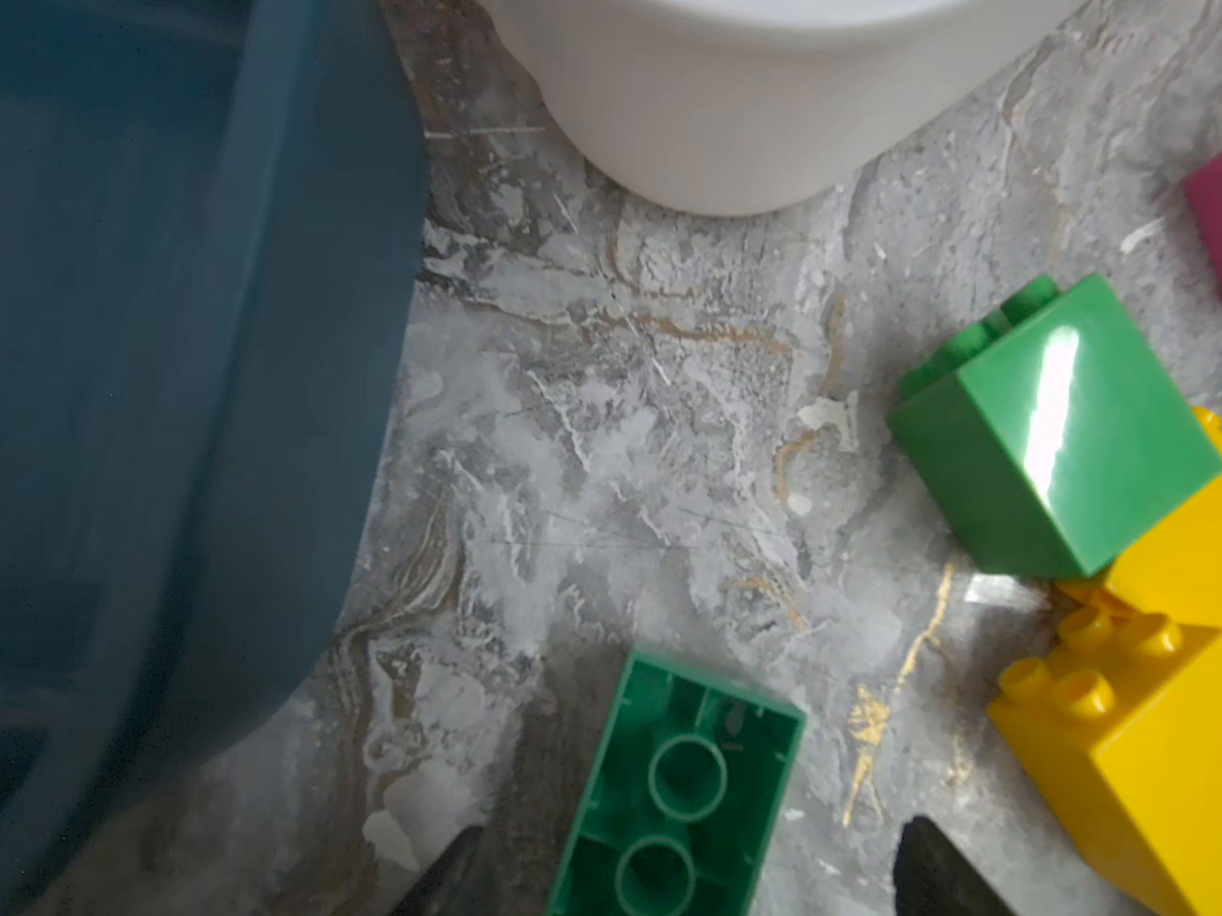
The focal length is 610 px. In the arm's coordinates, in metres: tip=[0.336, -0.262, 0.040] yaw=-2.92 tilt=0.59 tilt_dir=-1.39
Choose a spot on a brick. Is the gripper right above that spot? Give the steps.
Brick: pixel (651, 851)
Where the gripper would land: (686, 836)
Offset right in the picture ≈ -0.006 m
Offset up in the picture ≈ -0.004 m
Picture right, in the arm's axes = (cos(yaw), sin(yaw)) = (cos(-2.92), sin(-2.92)) = (-0.976, -0.220)
Picture up, in the arm's axes = (-sin(yaw), cos(yaw)) = (0.220, -0.976)
Move = offset right × picture right + offset up × picture up = -0.006 × (-0.976, -0.220) + (-0.004) × (0.220, -0.976) = (0.005, 0.005) m
Target = tip + move = (0.336, -0.262) + (0.005, 0.005) = (0.341, -0.257) m
Distance to move = √(0.005² + 0.005²) = 0.007 m
Lined up (within 0.02 m)? 0.007 < 0.02, so yes
